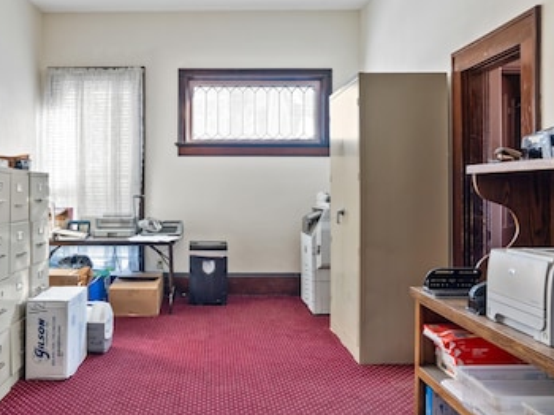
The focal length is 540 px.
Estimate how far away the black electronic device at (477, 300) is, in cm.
188.2
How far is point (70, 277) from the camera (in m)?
4.324
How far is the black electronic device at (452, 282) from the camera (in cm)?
223.0
